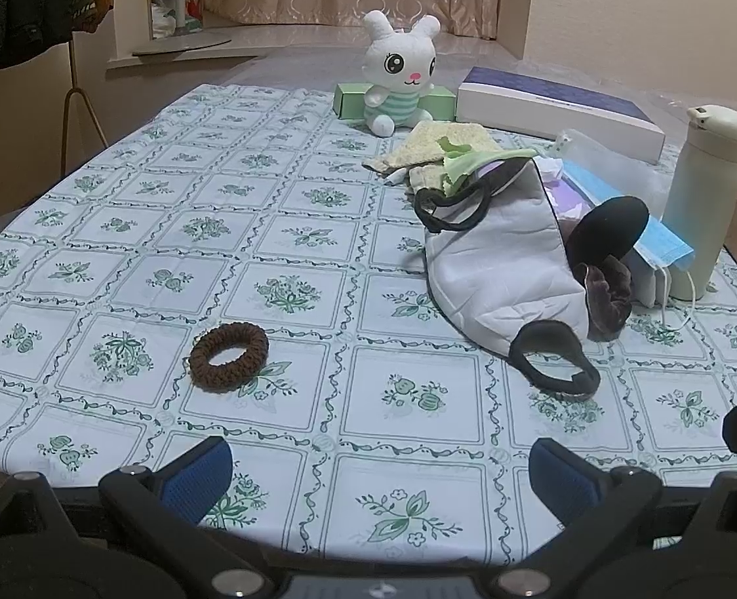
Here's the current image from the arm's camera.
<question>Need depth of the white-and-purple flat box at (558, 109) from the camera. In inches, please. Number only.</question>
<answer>27.7</answer>
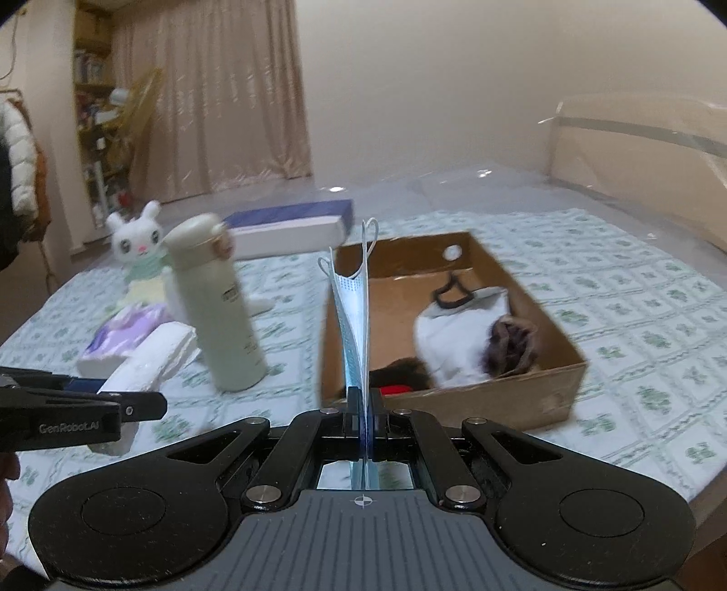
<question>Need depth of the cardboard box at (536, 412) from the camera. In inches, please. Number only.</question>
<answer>9.6</answer>
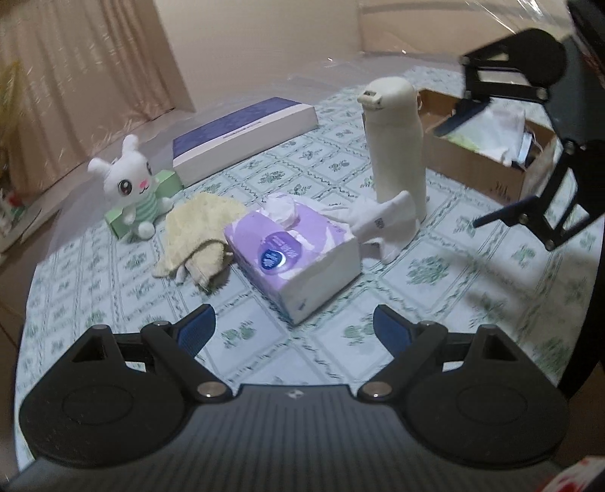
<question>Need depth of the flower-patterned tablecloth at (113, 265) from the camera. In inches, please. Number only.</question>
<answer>17.5</answer>
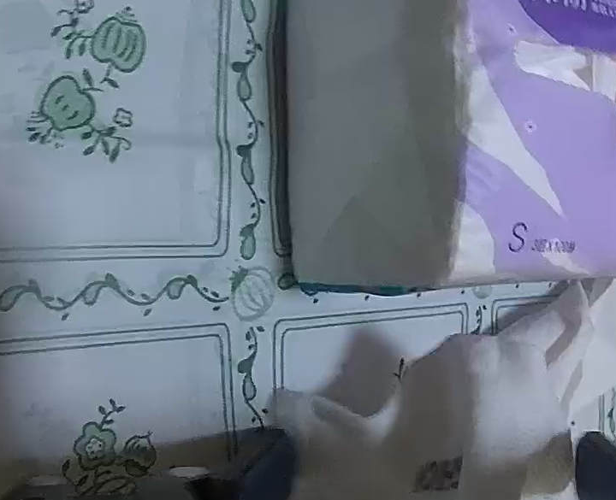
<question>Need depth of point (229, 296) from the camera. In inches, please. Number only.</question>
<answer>4.9</answer>
